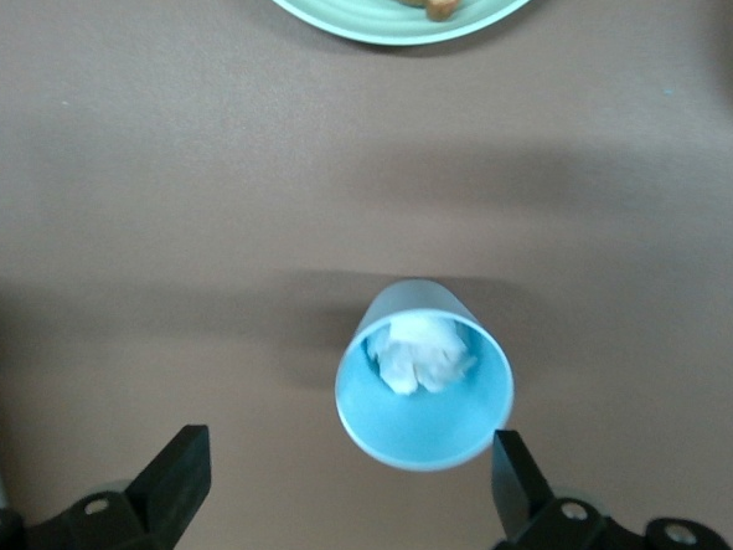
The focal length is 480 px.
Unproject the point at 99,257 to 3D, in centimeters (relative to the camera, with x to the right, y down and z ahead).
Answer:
(-15.7, -1.0, 28.6)

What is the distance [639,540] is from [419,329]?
0.154 meters

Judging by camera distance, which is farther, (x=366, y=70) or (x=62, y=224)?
(x=62, y=224)

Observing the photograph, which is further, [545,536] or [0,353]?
[0,353]

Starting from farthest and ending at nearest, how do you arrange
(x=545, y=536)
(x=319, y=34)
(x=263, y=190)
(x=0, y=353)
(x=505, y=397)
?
(x=0, y=353) > (x=263, y=190) > (x=319, y=34) > (x=505, y=397) > (x=545, y=536)

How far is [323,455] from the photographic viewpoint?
0.318m

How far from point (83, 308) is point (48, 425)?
90 mm

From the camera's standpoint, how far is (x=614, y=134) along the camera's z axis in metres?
0.253

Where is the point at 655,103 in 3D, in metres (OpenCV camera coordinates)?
(0.153, -0.091, 0.248)

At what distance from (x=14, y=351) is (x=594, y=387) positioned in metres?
0.364

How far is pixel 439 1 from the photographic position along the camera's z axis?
8.55 inches

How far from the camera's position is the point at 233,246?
28.1 centimetres

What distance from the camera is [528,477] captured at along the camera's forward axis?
4.75 inches

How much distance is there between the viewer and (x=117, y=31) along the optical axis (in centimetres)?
25.1

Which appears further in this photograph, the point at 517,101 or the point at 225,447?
the point at 225,447

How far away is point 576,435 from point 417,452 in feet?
0.456

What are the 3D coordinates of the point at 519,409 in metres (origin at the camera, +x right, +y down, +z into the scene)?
(0.097, 0.085, 0.302)

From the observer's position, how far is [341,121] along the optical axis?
25.8cm

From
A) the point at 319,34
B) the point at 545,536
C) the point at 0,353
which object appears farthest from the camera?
the point at 0,353

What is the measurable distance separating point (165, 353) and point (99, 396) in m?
0.056

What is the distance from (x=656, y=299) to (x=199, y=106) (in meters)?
0.283

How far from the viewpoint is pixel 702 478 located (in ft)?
1.016

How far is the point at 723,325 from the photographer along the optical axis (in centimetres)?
28.0
